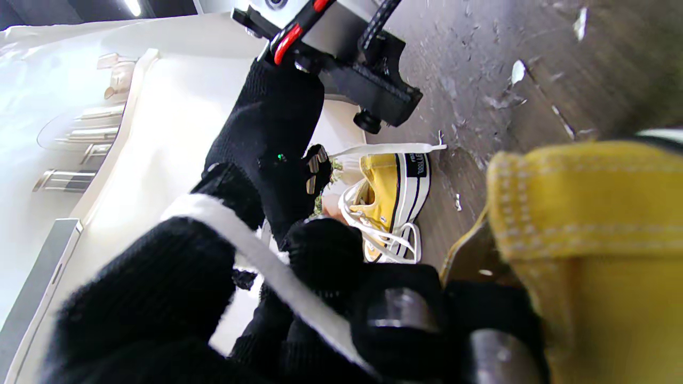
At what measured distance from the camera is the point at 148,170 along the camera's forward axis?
20.92 inches

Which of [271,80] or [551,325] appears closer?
[551,325]

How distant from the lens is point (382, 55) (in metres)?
0.15

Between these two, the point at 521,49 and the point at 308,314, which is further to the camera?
the point at 521,49

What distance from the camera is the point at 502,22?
0.546 ft

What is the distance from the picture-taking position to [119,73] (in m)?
0.64

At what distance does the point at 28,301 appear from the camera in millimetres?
410

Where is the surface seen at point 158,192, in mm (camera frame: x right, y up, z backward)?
(-305, 27, -514)

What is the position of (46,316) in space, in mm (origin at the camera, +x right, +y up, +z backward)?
(-401, -154, -404)

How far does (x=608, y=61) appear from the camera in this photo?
4.11 inches

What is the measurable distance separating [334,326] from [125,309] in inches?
1.63

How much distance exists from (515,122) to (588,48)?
0.166ft

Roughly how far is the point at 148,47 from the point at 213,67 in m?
0.18

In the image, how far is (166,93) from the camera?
2.045 ft

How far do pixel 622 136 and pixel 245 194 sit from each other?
0.425ft

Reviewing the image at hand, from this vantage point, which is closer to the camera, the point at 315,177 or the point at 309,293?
the point at 309,293

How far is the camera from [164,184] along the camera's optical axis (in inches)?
20.57

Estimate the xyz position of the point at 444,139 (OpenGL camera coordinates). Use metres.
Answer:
(0.102, 0.061, -0.262)

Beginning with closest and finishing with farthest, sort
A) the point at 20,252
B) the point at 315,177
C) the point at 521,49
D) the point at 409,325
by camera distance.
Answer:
the point at 409,325 < the point at 521,49 < the point at 315,177 < the point at 20,252

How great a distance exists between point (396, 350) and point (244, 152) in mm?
135

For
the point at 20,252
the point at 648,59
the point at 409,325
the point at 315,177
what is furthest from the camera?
the point at 20,252

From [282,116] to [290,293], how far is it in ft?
0.41

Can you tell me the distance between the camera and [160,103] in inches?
23.99
